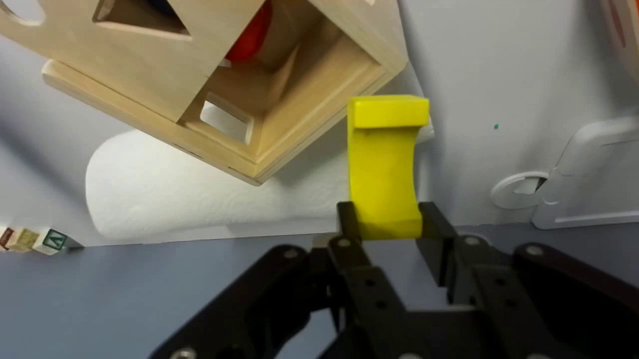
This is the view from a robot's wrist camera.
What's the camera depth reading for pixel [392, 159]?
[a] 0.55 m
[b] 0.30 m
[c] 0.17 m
[c] 0.17 m
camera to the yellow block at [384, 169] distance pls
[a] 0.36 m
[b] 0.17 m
[b] 0.17 m
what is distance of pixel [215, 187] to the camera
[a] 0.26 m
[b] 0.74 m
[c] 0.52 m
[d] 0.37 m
[d] 0.37 m
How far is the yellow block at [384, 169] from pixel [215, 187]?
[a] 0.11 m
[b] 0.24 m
[b] 0.24 m
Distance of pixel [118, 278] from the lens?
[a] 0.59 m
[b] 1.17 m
[a] 0.59 m
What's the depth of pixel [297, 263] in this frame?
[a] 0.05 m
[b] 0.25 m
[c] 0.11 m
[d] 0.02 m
[c] 0.11 m
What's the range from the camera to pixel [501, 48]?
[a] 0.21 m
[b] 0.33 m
[b] 0.33 m
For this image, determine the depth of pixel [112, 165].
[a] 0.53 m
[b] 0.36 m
[b] 0.36 m
